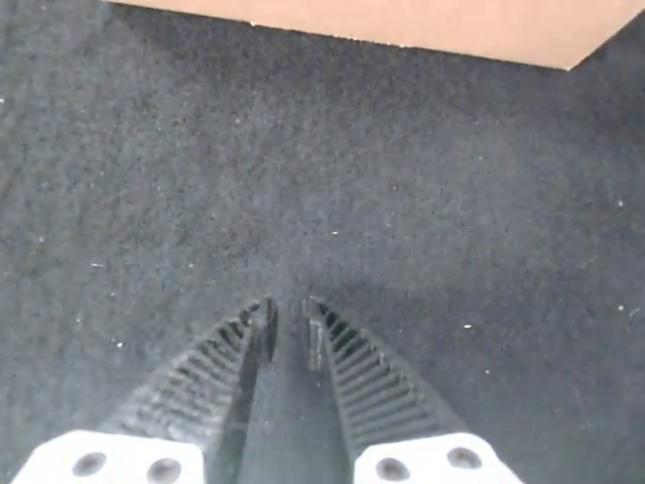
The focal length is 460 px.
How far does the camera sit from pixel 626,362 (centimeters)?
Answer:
14.3 cm
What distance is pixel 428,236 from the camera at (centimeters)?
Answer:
15.1 cm
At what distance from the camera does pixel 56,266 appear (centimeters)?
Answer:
14.9 cm
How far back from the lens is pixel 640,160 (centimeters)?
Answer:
15.0 cm
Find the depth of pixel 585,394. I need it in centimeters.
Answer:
14.3 cm
